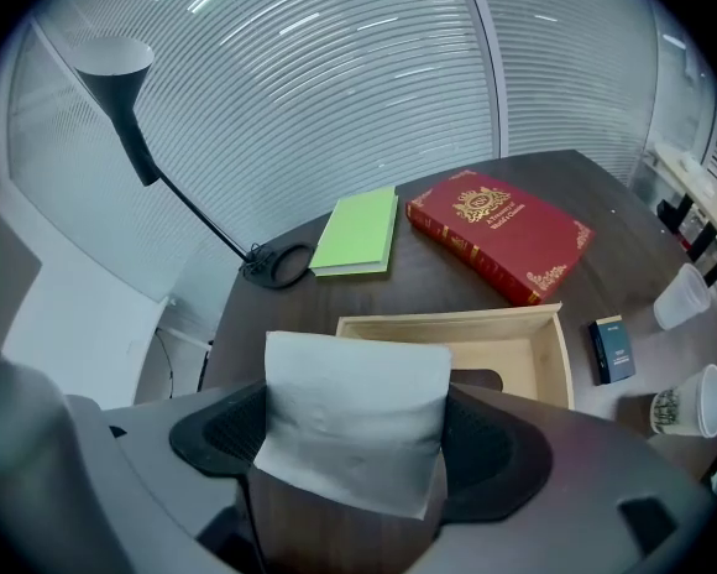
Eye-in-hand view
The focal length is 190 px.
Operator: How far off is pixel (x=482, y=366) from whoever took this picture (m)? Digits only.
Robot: 0.188
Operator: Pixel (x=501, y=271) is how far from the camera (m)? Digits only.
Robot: 0.198
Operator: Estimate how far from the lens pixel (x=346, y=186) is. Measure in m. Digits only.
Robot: 0.591
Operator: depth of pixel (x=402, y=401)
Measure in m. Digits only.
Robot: 0.065
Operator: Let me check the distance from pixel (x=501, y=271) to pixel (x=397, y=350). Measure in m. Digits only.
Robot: 0.209
